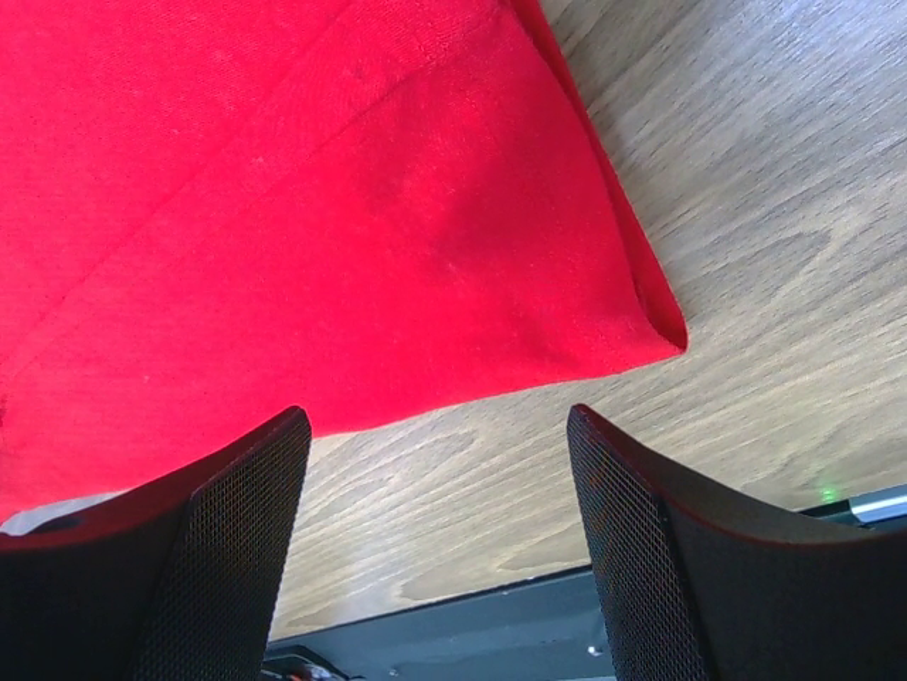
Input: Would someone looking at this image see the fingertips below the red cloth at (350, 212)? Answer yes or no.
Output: yes
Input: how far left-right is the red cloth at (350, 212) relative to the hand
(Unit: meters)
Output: left by 0.027 meters
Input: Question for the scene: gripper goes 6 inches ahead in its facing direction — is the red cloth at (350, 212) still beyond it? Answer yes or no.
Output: no
